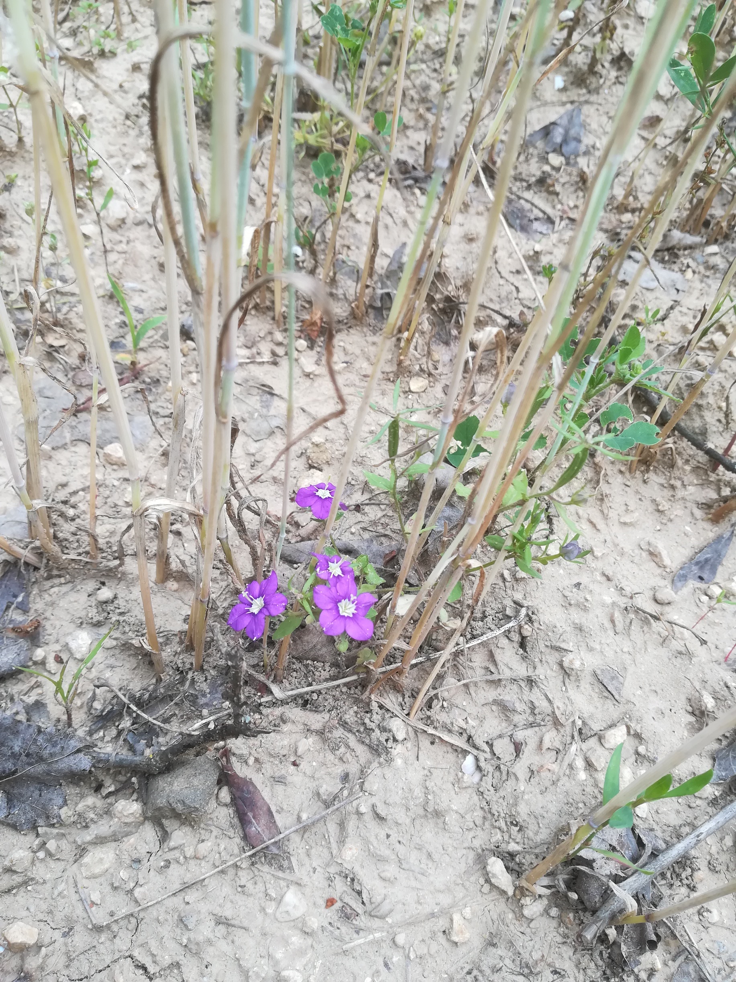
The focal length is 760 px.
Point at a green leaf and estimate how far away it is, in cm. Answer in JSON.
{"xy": [612, 775], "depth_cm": 21.6}
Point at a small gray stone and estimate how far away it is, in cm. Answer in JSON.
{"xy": [182, 790], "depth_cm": 25.0}
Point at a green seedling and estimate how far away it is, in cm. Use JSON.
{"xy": [643, 799], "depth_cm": 20.8}
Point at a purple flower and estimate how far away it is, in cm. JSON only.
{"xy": [345, 609], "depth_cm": 24.9}
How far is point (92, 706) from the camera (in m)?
0.262
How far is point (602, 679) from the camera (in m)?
0.294
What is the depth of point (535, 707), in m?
0.287
